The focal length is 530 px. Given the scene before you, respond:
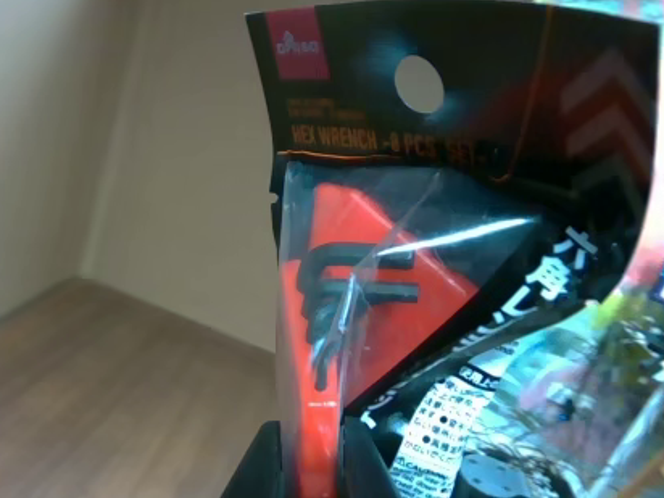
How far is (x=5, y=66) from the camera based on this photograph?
64.4 cm

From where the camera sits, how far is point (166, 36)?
3.026ft

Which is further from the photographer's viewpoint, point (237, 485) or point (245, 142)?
point (245, 142)

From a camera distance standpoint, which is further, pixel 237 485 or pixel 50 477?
pixel 50 477

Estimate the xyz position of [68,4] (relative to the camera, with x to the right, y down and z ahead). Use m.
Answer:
(-0.367, -0.341, 0.717)

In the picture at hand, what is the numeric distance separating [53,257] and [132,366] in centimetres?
26.5

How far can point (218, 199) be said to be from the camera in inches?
39.13

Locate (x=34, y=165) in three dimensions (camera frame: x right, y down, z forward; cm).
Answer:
(-45.0, -12.7, 77.5)

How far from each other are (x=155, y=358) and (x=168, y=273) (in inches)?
8.25

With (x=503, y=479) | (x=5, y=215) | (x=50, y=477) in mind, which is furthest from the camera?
(x=5, y=215)

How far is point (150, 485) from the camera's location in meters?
0.65

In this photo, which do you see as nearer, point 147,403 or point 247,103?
point 147,403

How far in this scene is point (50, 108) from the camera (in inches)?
30.07

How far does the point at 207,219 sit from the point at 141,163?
164 millimetres

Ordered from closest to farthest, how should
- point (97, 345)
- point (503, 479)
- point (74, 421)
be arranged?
point (503, 479), point (74, 421), point (97, 345)

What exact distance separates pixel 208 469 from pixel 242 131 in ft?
1.89

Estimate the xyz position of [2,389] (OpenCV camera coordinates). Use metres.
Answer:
(-0.456, 0.194, 0.698)

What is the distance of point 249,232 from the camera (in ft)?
3.31

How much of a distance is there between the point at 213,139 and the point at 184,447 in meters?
0.54

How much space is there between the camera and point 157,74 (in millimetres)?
941

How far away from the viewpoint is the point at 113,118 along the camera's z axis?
3.130 feet

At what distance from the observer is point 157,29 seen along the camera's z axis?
92.0 centimetres

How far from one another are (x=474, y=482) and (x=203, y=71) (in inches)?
31.16
